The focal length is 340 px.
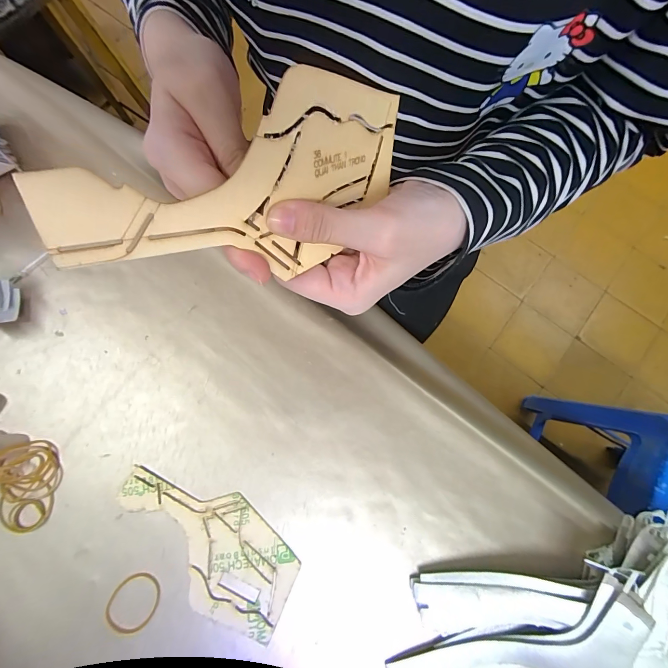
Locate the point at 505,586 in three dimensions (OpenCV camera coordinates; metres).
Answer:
(0.137, 0.201, 0.267)

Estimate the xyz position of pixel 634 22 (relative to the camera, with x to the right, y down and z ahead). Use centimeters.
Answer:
(16.6, -17.1, 18.5)

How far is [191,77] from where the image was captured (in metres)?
0.156

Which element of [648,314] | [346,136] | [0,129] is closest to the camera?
[346,136]

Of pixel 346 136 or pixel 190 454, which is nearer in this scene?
pixel 346 136

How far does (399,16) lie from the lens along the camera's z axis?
0.207 m

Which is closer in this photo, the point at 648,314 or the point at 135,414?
the point at 135,414

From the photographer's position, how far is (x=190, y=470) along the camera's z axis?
0.295 meters

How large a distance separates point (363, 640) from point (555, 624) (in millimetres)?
149

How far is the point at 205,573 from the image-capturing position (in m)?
0.278

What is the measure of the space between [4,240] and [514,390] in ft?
3.635

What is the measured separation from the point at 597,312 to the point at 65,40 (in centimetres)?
174.1

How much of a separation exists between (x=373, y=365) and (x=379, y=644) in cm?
22.6

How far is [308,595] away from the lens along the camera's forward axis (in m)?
0.277

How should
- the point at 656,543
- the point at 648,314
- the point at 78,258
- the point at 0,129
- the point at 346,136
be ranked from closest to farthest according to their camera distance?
the point at 78,258, the point at 346,136, the point at 656,543, the point at 0,129, the point at 648,314

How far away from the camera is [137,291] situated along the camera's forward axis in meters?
0.330

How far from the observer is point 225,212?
149 mm

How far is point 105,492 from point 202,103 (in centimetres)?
30.9

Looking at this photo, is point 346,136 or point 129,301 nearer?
point 346,136

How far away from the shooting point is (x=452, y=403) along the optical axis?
323 millimetres

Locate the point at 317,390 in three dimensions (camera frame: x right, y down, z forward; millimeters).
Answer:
(-15, 53, 313)

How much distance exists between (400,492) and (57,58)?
139.4 centimetres

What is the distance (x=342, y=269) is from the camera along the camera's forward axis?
0.185 metres
